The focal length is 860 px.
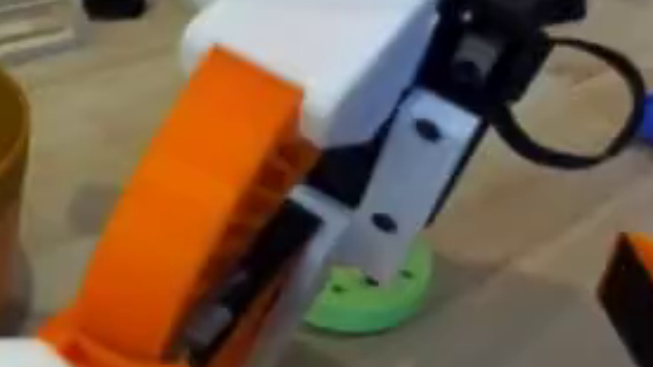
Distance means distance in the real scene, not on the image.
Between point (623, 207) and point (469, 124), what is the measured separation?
1.156ft

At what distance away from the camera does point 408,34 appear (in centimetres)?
19.0

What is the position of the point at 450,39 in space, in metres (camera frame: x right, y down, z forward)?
(0.029, -0.035, 0.218)

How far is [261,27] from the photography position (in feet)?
0.585

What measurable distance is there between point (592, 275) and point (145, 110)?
0.887 ft

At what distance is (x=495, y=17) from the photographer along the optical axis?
0.206 meters

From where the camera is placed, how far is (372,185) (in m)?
0.242

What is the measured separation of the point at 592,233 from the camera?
1.681 feet

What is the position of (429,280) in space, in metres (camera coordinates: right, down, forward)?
(0.051, 0.049, 0.446)

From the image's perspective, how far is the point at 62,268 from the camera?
15.54 inches

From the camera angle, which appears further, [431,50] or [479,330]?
[479,330]

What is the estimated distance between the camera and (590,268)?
48.4 cm

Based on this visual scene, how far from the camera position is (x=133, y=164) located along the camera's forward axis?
474 millimetres

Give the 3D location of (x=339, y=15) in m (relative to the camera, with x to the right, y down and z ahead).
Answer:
(0.002, -0.035, 0.183)

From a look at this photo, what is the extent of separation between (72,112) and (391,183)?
12.44 inches

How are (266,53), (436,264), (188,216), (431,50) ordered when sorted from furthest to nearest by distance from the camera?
1. (436,264)
2. (431,50)
3. (266,53)
4. (188,216)

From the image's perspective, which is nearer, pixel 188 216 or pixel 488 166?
pixel 188 216

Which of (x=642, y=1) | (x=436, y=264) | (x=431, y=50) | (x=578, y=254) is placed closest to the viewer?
(x=431, y=50)

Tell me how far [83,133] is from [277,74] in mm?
340

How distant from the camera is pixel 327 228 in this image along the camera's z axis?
240 mm

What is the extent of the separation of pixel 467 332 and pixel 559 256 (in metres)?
0.093

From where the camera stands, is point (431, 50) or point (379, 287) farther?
point (379, 287)

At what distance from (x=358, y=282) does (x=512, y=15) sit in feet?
0.719
